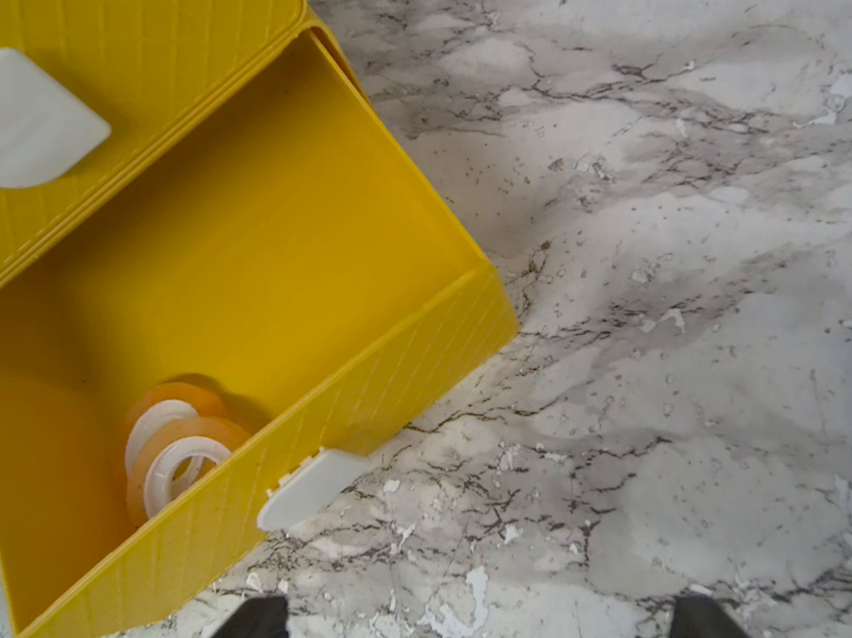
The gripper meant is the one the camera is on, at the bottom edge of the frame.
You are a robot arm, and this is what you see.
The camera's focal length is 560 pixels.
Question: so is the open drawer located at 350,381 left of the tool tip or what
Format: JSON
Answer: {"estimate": true}

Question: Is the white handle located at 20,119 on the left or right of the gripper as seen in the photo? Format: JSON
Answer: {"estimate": "left"}

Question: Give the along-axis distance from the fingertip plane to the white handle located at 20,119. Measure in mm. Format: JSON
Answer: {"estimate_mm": 104}

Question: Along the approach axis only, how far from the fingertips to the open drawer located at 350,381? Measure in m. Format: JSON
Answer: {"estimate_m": 0.081}

